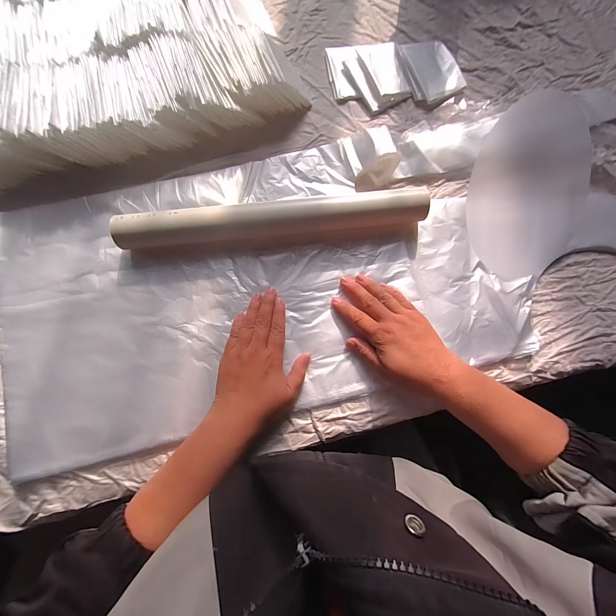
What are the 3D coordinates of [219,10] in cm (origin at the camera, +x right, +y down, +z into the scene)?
(-11.5, -38.7, 37.7)

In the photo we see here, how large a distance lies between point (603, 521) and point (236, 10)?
0.67 m

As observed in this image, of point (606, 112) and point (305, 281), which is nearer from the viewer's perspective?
point (305, 281)

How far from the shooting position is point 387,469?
0.26 meters

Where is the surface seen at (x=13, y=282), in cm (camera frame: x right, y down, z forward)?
(-34.8, -3.0, 34.1)

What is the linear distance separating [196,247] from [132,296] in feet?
0.32

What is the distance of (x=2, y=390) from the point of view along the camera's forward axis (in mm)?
327

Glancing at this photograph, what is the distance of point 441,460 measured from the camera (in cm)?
49.4

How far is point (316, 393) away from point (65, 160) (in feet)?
1.37

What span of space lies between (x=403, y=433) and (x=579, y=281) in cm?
32.0

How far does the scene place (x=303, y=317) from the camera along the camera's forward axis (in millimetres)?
350

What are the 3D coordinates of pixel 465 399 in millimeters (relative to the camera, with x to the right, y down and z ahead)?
(152, 88, 279)

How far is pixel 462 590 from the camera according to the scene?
0.400 ft

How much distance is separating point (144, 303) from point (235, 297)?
108 millimetres

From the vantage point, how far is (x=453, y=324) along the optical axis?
1.134ft

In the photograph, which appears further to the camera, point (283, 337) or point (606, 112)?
point (606, 112)

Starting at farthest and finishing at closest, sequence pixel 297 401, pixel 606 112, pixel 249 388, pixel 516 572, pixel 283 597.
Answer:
pixel 606 112
pixel 297 401
pixel 249 388
pixel 516 572
pixel 283 597

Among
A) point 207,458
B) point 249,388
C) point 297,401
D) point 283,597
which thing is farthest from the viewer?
point 297,401

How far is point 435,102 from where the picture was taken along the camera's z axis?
390 millimetres

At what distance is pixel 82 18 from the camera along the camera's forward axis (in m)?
0.34

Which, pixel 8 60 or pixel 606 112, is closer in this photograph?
pixel 8 60

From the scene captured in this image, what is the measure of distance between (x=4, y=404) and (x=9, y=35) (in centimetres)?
42.1

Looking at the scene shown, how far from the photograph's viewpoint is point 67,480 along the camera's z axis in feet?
1.04
